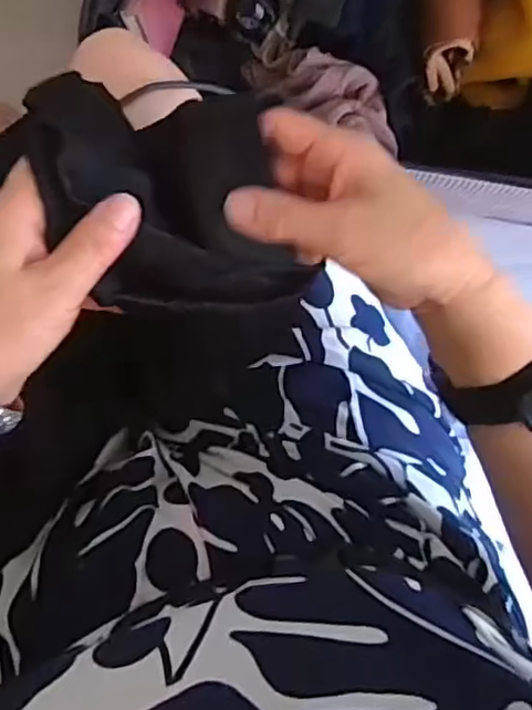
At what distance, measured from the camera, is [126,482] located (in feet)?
1.292

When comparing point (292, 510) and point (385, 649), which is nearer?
point (385, 649)

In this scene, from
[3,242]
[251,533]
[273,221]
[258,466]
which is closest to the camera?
[3,242]

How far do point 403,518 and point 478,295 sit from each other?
0.481 ft

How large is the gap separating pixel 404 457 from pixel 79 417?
20.0 centimetres

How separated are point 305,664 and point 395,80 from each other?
0.767m

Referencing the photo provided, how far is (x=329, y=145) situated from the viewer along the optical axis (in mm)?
316

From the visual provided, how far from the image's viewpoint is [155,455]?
410 mm

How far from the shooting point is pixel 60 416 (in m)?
0.412

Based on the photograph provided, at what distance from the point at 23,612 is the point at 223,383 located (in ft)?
0.540

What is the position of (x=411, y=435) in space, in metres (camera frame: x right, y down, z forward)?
(0.089, 0.045, 0.439)

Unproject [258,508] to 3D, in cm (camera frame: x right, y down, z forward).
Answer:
(-0.6, 7.7, 37.0)

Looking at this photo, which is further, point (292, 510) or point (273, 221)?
point (292, 510)

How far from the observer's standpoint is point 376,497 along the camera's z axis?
400 millimetres

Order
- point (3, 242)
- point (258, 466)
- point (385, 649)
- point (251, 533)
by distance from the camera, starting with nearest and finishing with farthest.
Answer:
1. point (385, 649)
2. point (3, 242)
3. point (251, 533)
4. point (258, 466)

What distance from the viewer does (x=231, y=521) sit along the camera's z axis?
1.190 feet

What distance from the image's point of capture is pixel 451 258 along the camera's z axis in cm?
30.6

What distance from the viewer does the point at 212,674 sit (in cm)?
22.9

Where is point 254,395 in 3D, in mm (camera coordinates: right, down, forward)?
(-9, 21, 422)

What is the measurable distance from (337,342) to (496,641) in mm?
216

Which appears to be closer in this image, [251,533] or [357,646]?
[357,646]

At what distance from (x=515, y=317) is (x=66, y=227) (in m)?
0.210

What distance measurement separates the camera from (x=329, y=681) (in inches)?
8.63
